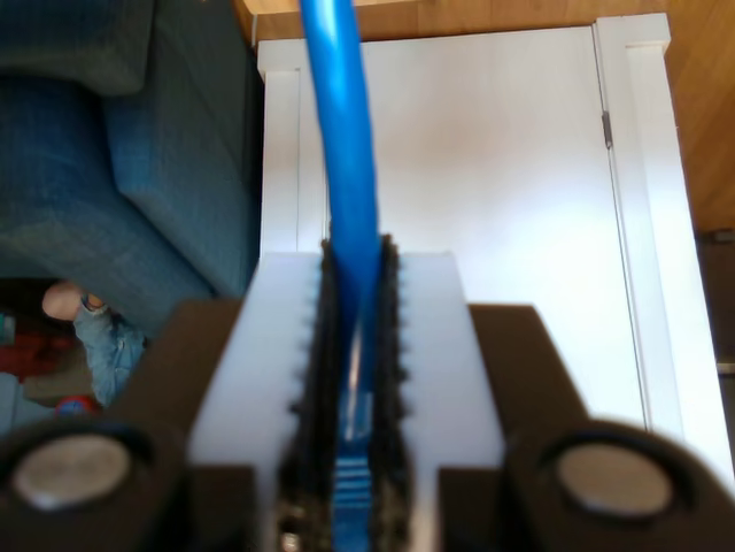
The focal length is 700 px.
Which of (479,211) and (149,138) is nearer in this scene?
(149,138)

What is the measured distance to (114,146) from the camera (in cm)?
107.8

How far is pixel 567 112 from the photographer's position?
1767 mm

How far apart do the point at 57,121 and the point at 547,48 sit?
128.8cm

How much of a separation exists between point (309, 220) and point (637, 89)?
0.886 m

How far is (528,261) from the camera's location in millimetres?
1667

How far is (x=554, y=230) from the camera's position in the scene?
1.682 m

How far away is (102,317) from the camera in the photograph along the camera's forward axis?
2.206 m

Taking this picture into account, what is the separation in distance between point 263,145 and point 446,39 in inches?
22.19

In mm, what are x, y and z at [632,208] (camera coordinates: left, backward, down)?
(-610, -1674, -154)

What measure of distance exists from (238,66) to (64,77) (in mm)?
725

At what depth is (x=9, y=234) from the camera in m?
0.916

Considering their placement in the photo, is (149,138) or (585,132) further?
(585,132)

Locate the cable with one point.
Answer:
(346, 138)

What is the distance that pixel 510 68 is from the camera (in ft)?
5.991

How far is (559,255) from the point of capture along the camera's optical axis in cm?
166.2

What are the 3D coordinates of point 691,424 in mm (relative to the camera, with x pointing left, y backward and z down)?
(-682, -1521, 326)

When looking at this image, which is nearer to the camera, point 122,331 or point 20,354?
point 122,331
